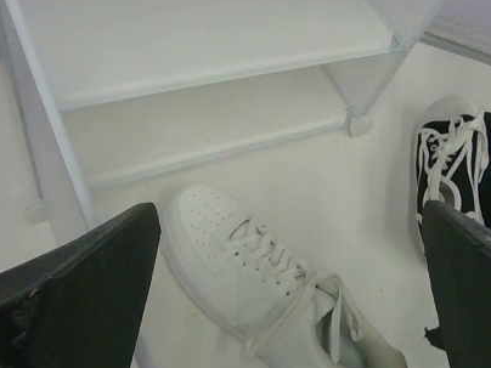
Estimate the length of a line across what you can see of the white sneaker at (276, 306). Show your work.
Actual size: about 9.8 cm
Edges: (245, 345), (309, 266)
Size in pixels = sqrt((309 - 245)^2 + (345 - 266)^2) = 102 px
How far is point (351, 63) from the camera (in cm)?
63.6
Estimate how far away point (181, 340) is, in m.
0.459
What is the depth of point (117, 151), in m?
0.531
